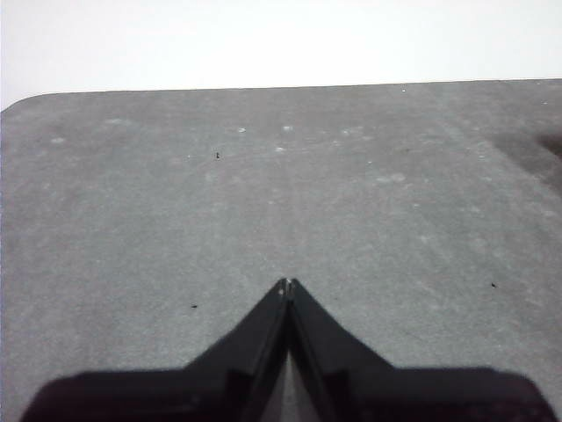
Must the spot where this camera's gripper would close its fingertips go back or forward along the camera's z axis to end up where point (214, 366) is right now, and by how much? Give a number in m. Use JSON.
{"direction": "back", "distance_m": 0.053}

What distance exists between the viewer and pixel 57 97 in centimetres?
67.7

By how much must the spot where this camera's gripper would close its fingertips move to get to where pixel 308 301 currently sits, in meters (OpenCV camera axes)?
(0.006, -0.002, -0.022)

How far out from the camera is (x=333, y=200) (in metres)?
0.399

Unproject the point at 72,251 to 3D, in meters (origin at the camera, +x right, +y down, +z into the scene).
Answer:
(-0.177, 0.033, 0.330)

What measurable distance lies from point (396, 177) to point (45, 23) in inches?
23.65

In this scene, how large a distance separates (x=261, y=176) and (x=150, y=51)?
38.1 centimetres

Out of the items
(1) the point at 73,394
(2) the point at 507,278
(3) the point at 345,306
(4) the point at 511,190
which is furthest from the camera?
(4) the point at 511,190

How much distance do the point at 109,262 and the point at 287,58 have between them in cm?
50.8

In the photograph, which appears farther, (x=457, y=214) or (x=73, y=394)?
(x=457, y=214)

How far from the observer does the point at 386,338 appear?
0.838ft

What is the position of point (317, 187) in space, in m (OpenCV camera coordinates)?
(0.031, -0.025, 0.420)

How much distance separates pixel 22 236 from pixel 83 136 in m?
0.226

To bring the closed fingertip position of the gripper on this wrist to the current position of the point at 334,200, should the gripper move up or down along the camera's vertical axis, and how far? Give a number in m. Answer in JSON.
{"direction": "up", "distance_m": 0.038}

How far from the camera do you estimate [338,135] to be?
1.762ft

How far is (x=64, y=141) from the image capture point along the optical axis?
51.9 cm

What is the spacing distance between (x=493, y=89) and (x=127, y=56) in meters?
0.631

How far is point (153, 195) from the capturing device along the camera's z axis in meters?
0.406

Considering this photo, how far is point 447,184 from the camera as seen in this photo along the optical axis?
1.391ft

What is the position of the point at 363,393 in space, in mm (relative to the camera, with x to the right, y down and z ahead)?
(10, 24, 53)

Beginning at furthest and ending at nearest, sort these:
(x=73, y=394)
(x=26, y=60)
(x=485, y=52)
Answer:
(x=485, y=52) → (x=26, y=60) → (x=73, y=394)

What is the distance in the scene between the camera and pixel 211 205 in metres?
0.392

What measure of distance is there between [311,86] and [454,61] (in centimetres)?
26.3

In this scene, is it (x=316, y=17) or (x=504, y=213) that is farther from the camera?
(x=316, y=17)

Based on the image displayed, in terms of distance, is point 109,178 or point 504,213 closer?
point 504,213

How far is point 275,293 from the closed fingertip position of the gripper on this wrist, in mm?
15

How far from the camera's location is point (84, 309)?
277mm
